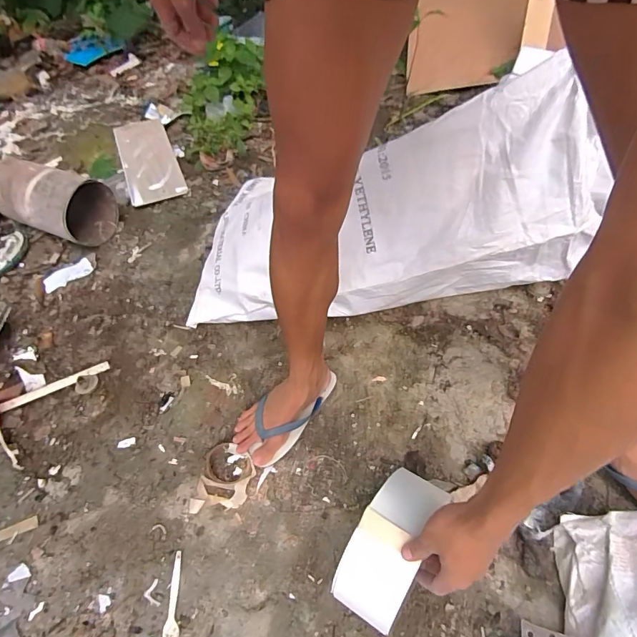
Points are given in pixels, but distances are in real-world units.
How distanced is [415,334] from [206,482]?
1.821 feet

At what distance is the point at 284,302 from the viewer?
2.057 feet

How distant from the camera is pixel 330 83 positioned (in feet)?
1.40

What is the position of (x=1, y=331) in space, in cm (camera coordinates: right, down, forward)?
(-83.4, 3.9, 106.4)

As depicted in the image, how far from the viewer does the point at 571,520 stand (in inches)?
24.35

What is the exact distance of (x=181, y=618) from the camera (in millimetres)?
602

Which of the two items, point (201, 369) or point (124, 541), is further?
point (201, 369)

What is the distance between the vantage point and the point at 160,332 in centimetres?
103.3

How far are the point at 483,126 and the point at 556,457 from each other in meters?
0.68

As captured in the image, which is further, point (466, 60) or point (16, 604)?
point (466, 60)

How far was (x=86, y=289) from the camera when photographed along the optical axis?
45.70 inches

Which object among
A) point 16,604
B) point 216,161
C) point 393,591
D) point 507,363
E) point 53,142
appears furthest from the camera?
point 53,142

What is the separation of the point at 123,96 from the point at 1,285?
139.1cm

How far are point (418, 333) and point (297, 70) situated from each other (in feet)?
2.15

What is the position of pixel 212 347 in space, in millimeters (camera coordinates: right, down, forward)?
(-255, 74, 983)

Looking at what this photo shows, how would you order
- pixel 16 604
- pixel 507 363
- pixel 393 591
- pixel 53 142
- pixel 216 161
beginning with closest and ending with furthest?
pixel 393 591 < pixel 16 604 < pixel 507 363 < pixel 216 161 < pixel 53 142

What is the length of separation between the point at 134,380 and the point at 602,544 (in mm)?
929

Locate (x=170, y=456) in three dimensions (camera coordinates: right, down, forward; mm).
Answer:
(-295, 277, 788)

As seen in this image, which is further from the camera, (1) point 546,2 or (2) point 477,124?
(1) point 546,2

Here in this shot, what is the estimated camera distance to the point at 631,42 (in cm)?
39.8

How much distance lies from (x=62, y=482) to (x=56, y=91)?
2.38 m

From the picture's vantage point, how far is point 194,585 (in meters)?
0.63

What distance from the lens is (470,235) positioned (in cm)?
82.1
